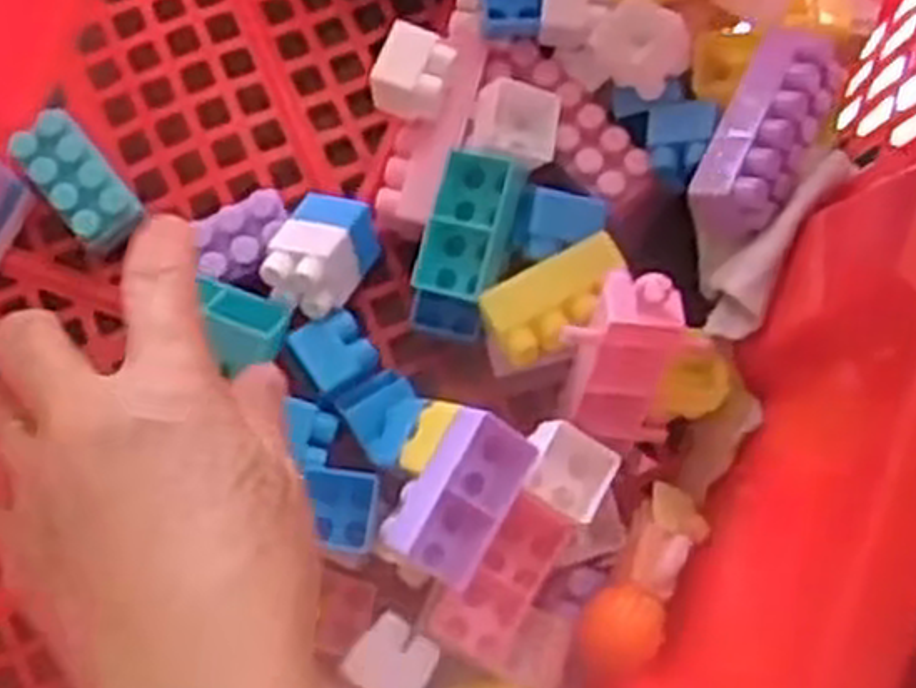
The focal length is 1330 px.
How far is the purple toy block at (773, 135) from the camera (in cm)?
42.9
